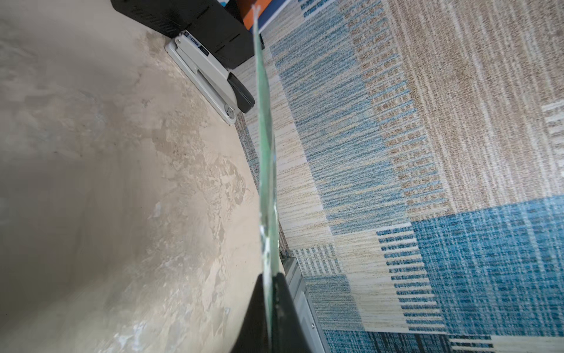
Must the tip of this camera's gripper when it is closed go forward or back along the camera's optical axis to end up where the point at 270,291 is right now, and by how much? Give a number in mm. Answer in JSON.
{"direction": "back", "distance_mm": 23}

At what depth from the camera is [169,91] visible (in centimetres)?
27.1

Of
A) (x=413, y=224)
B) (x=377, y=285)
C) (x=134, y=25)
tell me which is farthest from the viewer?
(x=377, y=285)

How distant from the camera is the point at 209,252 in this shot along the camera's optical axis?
0.808 feet

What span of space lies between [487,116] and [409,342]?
15.97 inches

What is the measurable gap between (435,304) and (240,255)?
36.8 centimetres

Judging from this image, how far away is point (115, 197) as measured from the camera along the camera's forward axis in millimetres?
176

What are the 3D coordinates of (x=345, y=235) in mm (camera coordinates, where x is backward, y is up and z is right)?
(-402, -121, 148)

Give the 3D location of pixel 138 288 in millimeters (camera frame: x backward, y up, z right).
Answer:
(-171, -95, -117)

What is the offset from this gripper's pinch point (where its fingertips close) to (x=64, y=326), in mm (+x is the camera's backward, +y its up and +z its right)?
(-34, -45, -137)

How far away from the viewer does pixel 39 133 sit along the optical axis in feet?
0.481

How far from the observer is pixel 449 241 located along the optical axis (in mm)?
333

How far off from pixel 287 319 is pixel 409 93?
14.82 inches

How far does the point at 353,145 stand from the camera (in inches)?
14.55

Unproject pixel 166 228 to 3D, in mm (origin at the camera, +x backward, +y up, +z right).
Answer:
(-209, -57, -112)

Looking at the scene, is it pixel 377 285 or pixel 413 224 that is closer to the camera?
pixel 413 224

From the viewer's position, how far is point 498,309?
32.4 centimetres

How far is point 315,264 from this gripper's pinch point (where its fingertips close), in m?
0.384

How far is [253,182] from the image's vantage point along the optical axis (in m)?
0.391

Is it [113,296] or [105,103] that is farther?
[105,103]

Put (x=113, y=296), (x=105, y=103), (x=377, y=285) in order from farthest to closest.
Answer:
1. (x=377, y=285)
2. (x=105, y=103)
3. (x=113, y=296)

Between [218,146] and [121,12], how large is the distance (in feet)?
0.627

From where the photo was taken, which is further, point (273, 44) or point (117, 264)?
point (273, 44)

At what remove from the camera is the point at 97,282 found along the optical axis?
0.149 meters

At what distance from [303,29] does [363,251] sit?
0.420 meters

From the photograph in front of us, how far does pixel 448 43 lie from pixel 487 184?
207 mm

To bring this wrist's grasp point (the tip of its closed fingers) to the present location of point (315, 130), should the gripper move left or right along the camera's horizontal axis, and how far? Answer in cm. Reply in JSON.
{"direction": "right", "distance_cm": 8.5}
